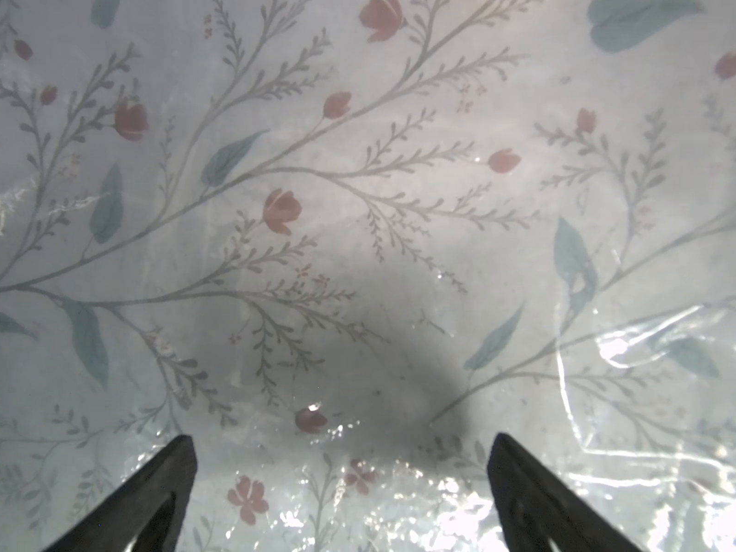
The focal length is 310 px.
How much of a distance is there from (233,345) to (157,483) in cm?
5.0

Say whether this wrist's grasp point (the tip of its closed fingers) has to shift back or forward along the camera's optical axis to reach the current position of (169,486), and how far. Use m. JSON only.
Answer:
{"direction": "back", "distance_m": 0.018}

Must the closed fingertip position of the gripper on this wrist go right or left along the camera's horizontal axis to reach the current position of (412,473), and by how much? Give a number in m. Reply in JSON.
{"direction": "right", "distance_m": 0.024}

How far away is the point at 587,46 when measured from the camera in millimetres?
108

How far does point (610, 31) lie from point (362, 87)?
0.081 meters

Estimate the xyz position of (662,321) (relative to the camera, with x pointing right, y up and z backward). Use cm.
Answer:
(9.3, -1.4, -10.7)

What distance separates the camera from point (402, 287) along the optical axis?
112 millimetres

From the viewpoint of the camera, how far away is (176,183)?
4.61 inches

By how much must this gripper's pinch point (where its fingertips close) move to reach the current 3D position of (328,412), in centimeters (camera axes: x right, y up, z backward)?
(-0.6, 0.3, -1.9)

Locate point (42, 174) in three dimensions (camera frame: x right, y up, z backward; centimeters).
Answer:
(-14.2, 4.1, -12.1)

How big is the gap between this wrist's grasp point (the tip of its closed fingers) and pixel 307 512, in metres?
0.042

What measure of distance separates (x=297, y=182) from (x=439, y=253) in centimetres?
5.7

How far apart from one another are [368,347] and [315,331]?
20 millimetres

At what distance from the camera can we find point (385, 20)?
0.365ft

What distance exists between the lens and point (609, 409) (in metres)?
0.108

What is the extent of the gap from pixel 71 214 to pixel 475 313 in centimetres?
16.8

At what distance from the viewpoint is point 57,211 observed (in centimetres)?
12.1

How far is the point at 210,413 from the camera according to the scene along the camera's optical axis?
11.7cm

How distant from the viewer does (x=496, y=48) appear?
0.358 feet

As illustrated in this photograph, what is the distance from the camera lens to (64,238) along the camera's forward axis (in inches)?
4.75

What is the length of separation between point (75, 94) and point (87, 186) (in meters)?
0.037

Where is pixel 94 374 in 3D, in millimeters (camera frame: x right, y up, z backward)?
(-116, -39, -120)
